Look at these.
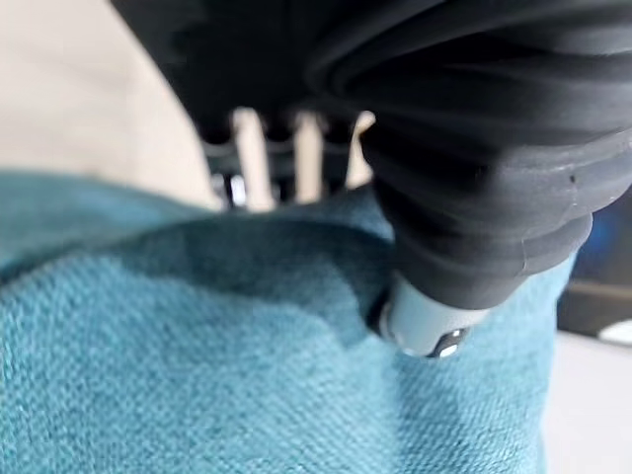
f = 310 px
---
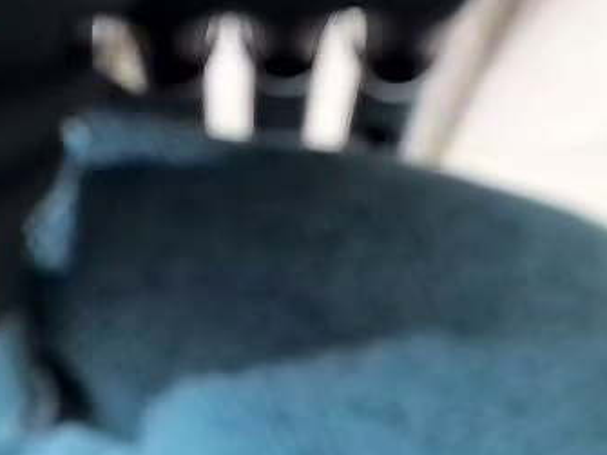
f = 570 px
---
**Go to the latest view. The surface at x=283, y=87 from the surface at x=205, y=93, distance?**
0.016 m

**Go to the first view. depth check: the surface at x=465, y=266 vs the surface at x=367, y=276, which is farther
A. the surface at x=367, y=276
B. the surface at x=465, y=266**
A.

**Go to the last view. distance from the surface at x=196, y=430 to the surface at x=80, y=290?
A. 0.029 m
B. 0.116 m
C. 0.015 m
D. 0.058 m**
A.

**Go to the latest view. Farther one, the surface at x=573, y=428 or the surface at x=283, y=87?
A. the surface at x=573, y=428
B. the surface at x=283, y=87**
B.

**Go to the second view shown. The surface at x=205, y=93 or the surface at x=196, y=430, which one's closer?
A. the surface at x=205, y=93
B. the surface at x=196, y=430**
B.

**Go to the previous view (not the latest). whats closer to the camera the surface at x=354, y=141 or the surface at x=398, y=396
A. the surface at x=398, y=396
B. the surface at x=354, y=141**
A.

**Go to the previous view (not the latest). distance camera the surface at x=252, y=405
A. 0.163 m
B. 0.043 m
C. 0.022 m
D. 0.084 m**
D.

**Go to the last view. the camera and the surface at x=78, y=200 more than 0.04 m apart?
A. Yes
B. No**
A.

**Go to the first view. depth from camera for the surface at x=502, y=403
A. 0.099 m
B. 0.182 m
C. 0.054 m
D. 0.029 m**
A.

